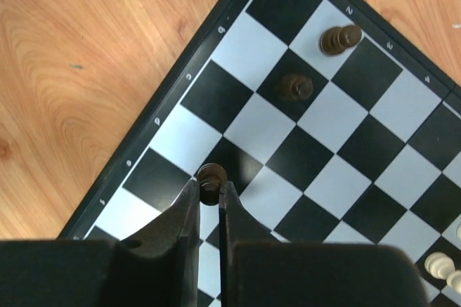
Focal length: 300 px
How far back from the lens is the dark pawn @ 339,38, in m? Tell me briefly.
About 0.150 meters from the camera.
What is the true length of the dark pawn @ 339,38, not its size in pixels, in m? Tell me briefly.
0.024 meters, roughly.
